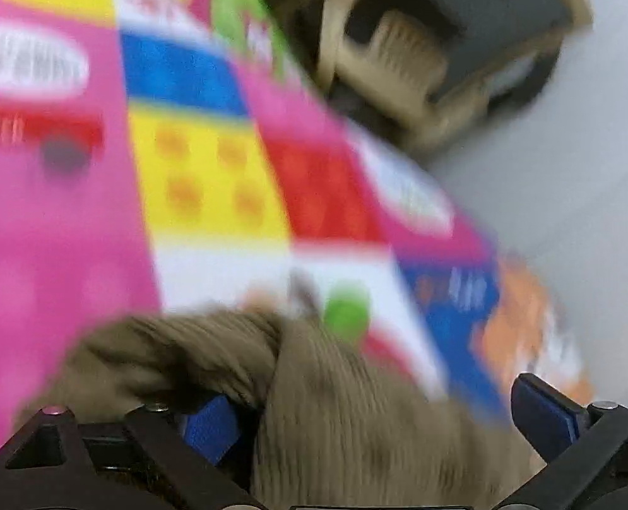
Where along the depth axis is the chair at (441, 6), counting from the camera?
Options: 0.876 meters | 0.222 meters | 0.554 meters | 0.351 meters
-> 0.876 meters
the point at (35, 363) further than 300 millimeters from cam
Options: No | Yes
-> No
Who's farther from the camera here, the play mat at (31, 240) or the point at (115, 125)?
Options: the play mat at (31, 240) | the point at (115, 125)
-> the point at (115, 125)
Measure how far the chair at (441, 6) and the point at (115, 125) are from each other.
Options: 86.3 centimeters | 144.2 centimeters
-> 86.3 centimeters
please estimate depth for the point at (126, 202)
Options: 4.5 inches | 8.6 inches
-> 8.6 inches
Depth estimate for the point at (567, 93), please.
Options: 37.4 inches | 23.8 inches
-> 37.4 inches
